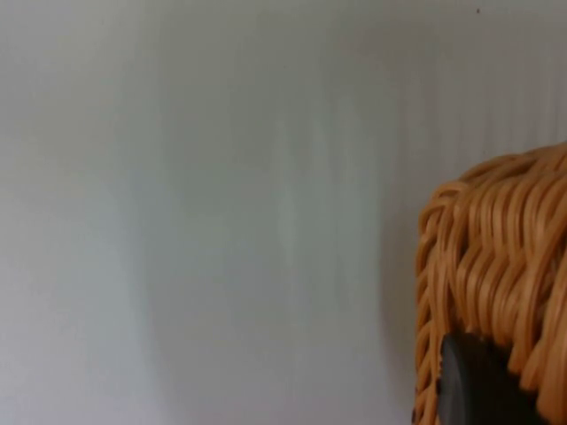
**Question:** Tell me if the spot at pixel 417,43 is farther away than the spot at pixel 487,410. Answer yes or no.
**Answer:** Yes.

**Question:** Tell me if the spot at pixel 113,363 is farther away than the spot at pixel 279,376. Answer yes or no.
**Answer:** No.

**Question:** Tell me if the spot at pixel 361,344 is farther away than the spot at pixel 276,67. Answer yes or no.
**Answer:** Yes.

**Question:** So how far is the spot at pixel 487,410 from the spot at pixel 417,43? Measure in mm. Digits only.
**Answer:** 149

**Question:** Depth of the spot at pixel 208,177 from the viewer? Measure in mm. Digits only.
**Answer:** 194

